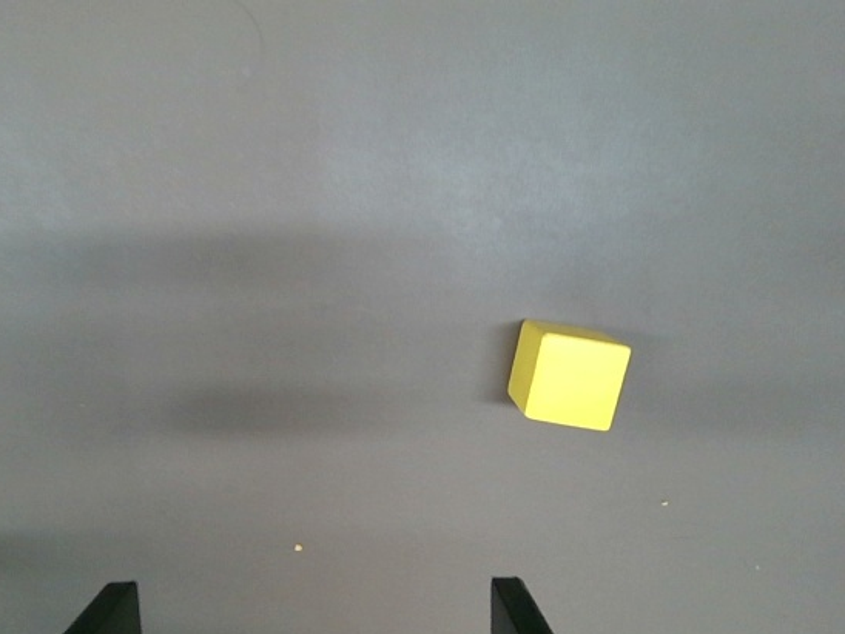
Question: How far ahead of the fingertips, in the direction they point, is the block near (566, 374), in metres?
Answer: 0.164 m

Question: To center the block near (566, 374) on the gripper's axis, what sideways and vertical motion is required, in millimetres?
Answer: right by 127 mm / up by 40 mm

